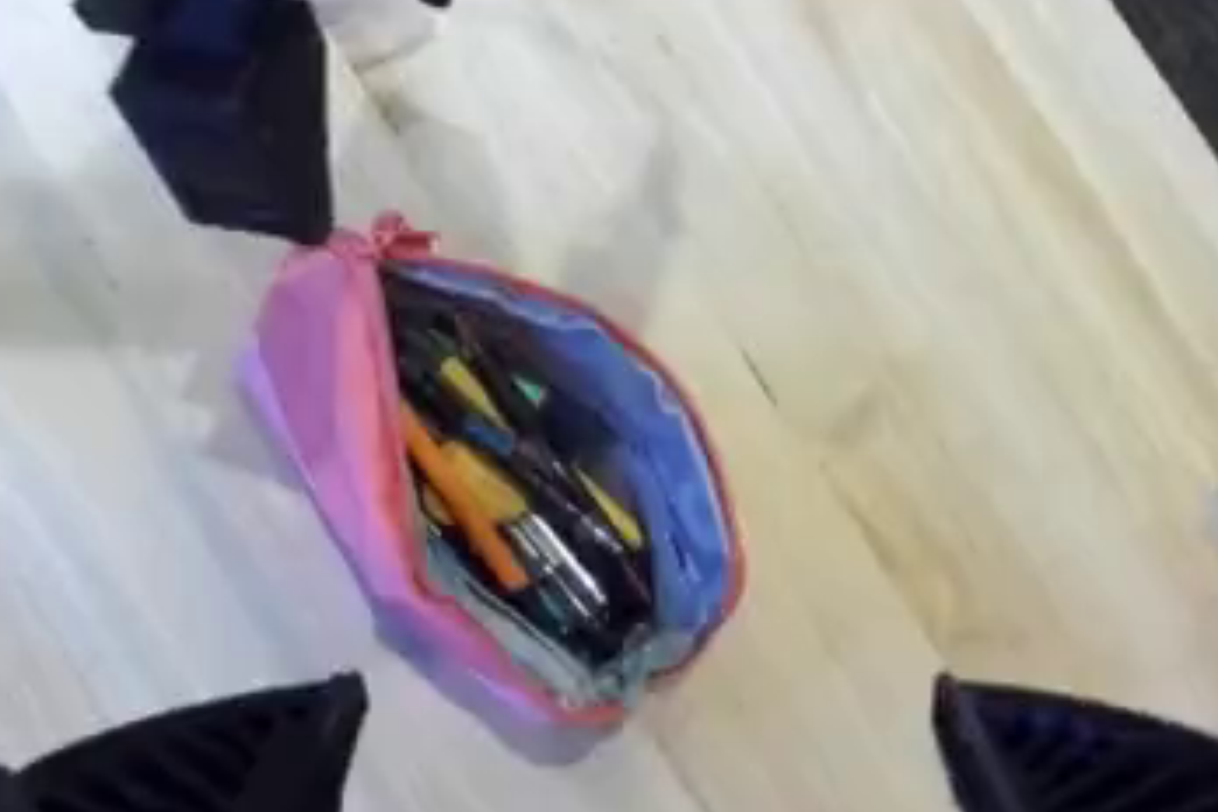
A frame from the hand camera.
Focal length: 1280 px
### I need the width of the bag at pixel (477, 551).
14.4 cm wide.

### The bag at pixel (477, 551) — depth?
The depth is 49.9 cm.

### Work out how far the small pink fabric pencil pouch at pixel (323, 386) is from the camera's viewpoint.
Somewhere near 47.5 cm.

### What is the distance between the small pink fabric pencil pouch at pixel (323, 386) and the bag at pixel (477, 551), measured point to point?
Looks like 8.4 cm.

